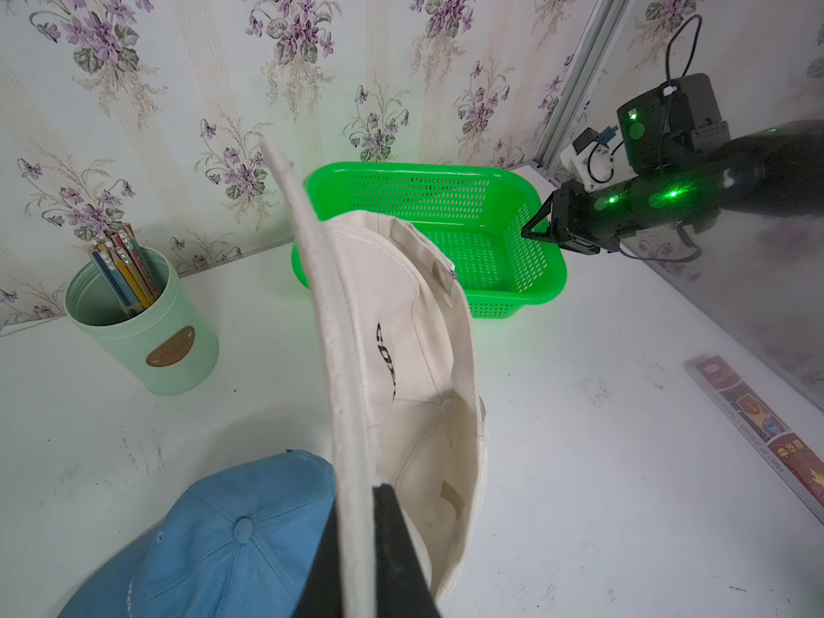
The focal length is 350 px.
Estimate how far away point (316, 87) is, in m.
0.504
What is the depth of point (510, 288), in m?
0.568
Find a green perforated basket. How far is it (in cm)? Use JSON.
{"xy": [473, 207], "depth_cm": 63.1}
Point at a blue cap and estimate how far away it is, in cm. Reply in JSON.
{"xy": [225, 561], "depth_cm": 26.8}
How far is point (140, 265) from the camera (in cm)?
38.2
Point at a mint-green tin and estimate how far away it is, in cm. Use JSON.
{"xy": [164, 344], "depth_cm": 38.6}
